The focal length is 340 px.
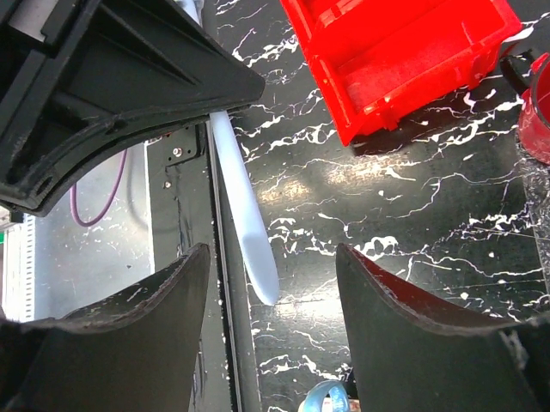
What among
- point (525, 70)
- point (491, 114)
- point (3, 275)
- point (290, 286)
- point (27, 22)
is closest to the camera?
point (27, 22)

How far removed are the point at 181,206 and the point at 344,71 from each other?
0.303m

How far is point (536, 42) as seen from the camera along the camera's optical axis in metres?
0.334

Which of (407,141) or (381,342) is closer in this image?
(381,342)

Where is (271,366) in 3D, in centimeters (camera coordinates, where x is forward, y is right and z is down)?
(42.5, -0.9, 19.9)

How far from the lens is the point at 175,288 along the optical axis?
0.318 ft

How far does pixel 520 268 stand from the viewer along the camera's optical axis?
1.047 feet

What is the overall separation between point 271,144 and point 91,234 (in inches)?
15.35

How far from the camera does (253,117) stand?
1.581 ft

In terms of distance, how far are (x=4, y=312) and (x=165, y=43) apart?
0.831 metres

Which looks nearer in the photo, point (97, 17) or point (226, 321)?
point (97, 17)

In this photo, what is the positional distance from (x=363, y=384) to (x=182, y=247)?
0.439 m

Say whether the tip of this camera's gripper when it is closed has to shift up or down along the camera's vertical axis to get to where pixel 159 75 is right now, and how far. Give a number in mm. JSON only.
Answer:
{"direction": "up", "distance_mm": 76}

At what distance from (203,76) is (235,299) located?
36.2cm

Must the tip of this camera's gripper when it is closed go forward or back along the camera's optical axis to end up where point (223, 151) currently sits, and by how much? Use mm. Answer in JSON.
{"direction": "forward", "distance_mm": 18}

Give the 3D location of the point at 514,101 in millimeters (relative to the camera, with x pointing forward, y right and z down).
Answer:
(338, 239, -110)

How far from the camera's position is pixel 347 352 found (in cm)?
38.4

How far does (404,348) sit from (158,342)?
0.058m

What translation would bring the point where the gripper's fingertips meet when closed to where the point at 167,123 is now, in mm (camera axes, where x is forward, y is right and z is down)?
(11, -51, -61)

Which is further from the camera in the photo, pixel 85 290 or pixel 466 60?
pixel 85 290

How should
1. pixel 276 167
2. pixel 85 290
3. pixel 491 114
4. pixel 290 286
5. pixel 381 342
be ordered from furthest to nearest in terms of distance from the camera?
1. pixel 85 290
2. pixel 276 167
3. pixel 290 286
4. pixel 491 114
5. pixel 381 342

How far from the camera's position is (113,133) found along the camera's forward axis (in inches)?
5.19

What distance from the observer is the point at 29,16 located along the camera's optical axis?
0.109 m

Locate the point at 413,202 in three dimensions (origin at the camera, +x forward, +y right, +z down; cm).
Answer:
(37.0, 14.9, -0.8)

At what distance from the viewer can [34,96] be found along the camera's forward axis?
10.7 centimetres

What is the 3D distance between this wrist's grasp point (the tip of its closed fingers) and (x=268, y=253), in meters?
0.022

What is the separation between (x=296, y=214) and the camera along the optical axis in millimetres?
433
